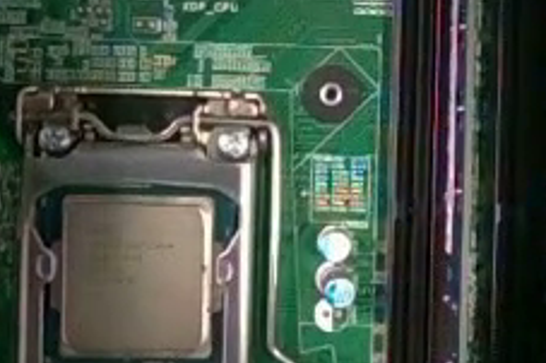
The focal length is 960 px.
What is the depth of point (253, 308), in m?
0.19
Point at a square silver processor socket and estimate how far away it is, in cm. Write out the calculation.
Pixel: (135, 251)
Endpoints: (137, 195), (137, 359)
Span in pixels = 359 − 195 = 164 px
Physical span ≈ 3.3 cm
Distance from the camera = focal length × physical span ÷ span in pixels = 960 × 3.3 ÷ 164 = 19.3 cm
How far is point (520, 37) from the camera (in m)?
0.19
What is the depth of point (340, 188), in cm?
19.8
